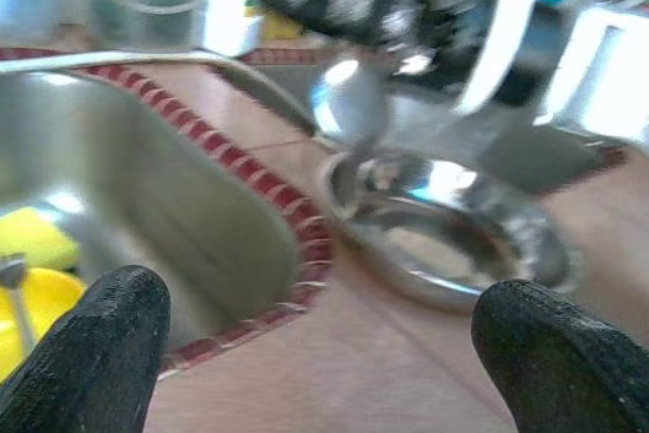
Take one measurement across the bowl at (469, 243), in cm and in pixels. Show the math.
Physical size: about 13.9 cm
Opposite edges: (321, 186), (576, 285)
Apparent size = sqrt((576 - 321)^2 + (285 - 186)^2) = 274 px
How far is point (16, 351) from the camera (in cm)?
30.6
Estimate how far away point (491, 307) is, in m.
0.097
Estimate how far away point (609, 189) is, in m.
0.441
